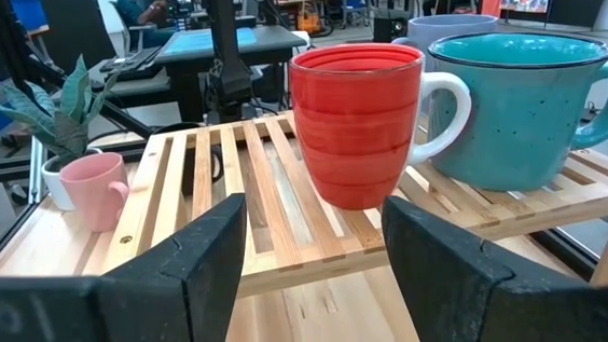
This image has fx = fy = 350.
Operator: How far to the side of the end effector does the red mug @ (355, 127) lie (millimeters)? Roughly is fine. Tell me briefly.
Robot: 32 millimetres right, more or less.
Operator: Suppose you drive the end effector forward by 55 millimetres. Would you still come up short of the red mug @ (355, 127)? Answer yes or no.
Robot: yes
